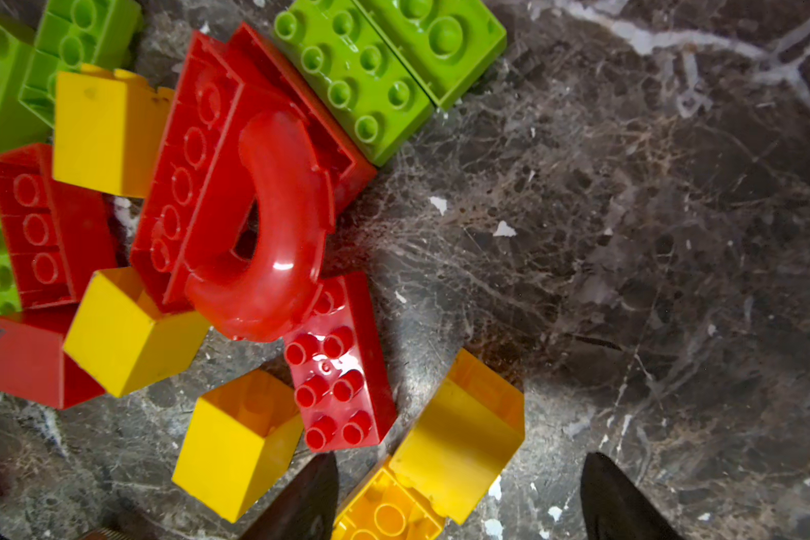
If the goal is to get the yellow brick at x=132, y=345 farther from the photo's vertical midline, should I tap its right or left side?
Answer:
right
If this photo were placed immediately to the left of another photo, would the narrow lime green brick at x=91, y=19 be closer to the join than to this photo's outer edge?
Answer:
no
If an outpainting tool extended the scene outward past the narrow lime green brick at x=91, y=19, away from the yellow lego at x=246, y=426, which border would grow, right or left?
Answer:
left
Reading the photo row by row from the top, which of the narrow lime green brick at x=91, y=19 or the yellow lego at x=246, y=426 would you reach first?
Answer:
the narrow lime green brick
Which way, right or left, should you tell someone standing behind the camera and facing the same way to turn so the yellow lego at x=246, y=426 is straight ahead?
Answer:
left
